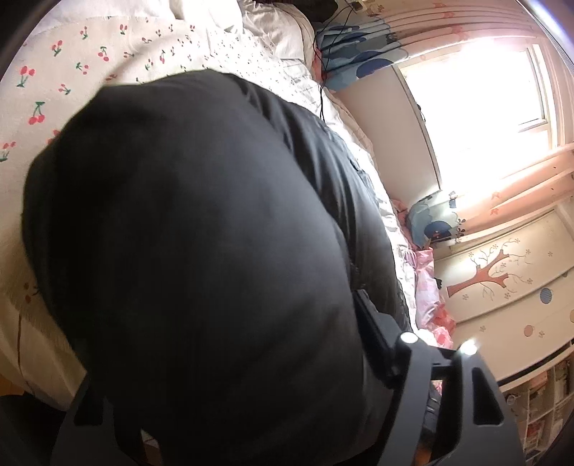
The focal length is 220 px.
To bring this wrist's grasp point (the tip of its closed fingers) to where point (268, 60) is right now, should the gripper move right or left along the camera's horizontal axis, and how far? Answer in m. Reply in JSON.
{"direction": "left", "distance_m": 0.056}

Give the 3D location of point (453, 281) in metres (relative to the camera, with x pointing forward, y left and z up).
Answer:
(1.426, -1.379, -0.339)

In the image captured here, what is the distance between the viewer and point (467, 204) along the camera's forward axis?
43.49 inches

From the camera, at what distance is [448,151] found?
102.9 centimetres

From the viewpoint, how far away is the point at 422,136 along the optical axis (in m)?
1.001

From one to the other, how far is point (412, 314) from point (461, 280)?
95.1 cm

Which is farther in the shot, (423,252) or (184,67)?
(423,252)

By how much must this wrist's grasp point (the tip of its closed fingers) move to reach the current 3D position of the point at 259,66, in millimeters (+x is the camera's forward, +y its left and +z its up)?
(303, 73, 485)

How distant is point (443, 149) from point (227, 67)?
4.357ft

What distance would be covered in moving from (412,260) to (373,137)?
0.724 meters

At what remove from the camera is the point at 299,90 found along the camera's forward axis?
1.953ft

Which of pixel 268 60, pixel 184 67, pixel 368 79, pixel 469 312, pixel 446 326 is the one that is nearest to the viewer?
pixel 184 67

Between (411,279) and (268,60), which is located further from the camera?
(411,279)

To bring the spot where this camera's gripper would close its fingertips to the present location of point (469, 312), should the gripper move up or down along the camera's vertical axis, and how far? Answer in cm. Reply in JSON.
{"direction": "down", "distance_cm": 51.4}

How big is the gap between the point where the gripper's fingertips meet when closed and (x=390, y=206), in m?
1.050

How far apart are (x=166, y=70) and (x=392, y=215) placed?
1.100 metres

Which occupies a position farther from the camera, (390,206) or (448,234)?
(448,234)

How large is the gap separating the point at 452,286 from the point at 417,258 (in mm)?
720

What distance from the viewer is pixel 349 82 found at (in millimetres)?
827

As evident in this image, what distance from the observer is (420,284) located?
101.9 cm

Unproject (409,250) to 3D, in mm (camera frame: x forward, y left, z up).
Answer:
(1099, -683, -52)

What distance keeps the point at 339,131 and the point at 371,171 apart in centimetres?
24.4

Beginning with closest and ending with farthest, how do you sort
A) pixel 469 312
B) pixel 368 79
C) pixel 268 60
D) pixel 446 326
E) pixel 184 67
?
pixel 184 67 < pixel 268 60 < pixel 368 79 < pixel 446 326 < pixel 469 312

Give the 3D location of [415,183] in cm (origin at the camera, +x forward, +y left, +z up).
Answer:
(122.8, -83.5, 37.4)

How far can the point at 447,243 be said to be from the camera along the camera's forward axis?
55.52 inches

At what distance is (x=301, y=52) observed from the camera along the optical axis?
2.029 feet

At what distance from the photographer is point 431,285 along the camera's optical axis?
99.8 centimetres
